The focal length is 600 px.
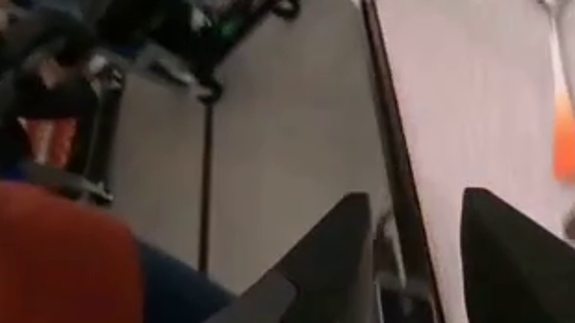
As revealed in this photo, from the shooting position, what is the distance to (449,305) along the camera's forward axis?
35.2cm

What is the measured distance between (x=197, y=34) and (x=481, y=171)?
0.46 m

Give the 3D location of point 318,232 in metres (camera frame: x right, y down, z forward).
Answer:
(0.005, 0.010, 0.088)

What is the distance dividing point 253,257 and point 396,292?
1645 mm

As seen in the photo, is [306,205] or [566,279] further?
[306,205]

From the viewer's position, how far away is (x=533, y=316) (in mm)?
73

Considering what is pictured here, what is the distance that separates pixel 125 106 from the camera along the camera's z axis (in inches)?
146.06

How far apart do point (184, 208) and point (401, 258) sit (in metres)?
2.17

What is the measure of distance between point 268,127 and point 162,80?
3.146ft

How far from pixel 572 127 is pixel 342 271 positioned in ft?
0.96

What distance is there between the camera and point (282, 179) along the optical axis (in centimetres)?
198.4

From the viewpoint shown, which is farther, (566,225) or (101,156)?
(101,156)

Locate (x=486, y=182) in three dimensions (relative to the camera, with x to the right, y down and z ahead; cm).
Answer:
(12.3, 1.3, 36.3)

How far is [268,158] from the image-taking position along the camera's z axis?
6.930 ft

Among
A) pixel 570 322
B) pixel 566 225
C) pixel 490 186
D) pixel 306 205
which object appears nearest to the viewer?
pixel 570 322

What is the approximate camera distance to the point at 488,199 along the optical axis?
10.0cm

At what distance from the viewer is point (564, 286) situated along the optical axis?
6.8 centimetres

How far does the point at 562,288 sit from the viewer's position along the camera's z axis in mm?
68

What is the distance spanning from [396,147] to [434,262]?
4.02 inches

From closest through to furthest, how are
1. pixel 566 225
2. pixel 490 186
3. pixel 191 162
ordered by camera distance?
pixel 566 225, pixel 490 186, pixel 191 162

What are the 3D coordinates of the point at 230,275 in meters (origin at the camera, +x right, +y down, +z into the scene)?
(-0.174, 0.366, 2.020)

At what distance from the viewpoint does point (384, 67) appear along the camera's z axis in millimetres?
491
